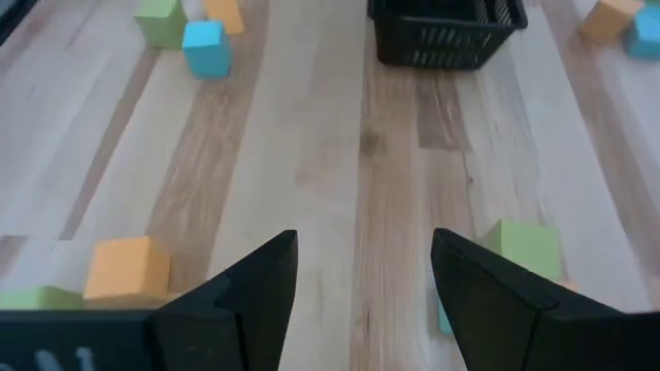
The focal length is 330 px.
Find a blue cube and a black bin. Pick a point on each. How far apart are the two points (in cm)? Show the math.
Blue cube: at (207, 47), depth ≈ 25.6 cm
Black bin: at (436, 34), depth ≈ 25.0 cm
Difference in the image plane ≈ 17.5 cm
Depth difference = 25.6 − 25.0 = 0.6 cm
Total distance = √(difference in the image plane² + depth difference²) = √(17.5² + 0.6²) = 17.5 cm
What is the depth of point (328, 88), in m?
0.274
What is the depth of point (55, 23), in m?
0.310
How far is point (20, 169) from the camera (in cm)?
23.2
